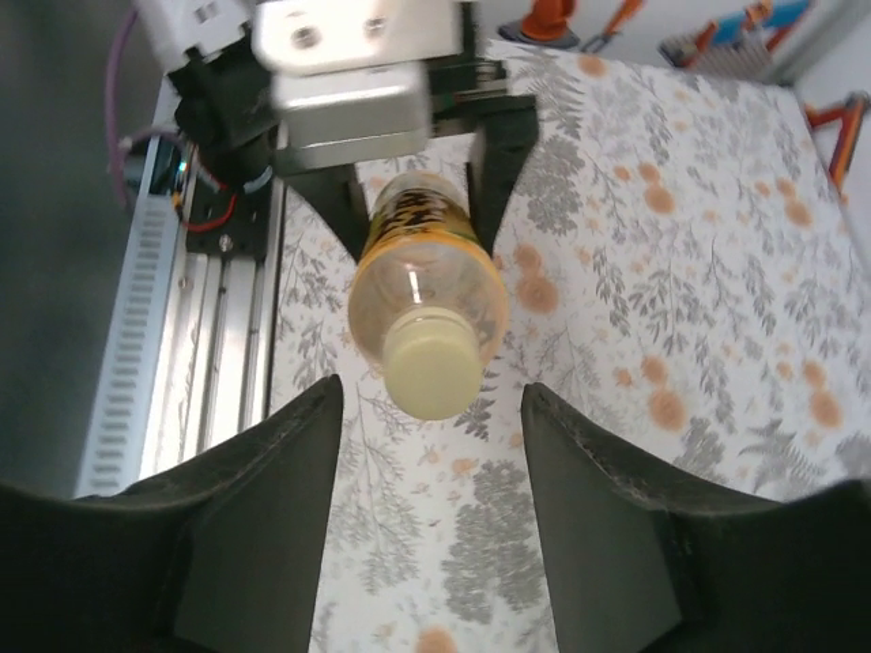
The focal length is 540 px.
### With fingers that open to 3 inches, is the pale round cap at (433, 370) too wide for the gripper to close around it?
No.

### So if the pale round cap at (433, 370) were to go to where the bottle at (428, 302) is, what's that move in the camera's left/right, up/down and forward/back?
Left: 0.1 inches, up: 0.8 inches, forward: 1.0 inches.

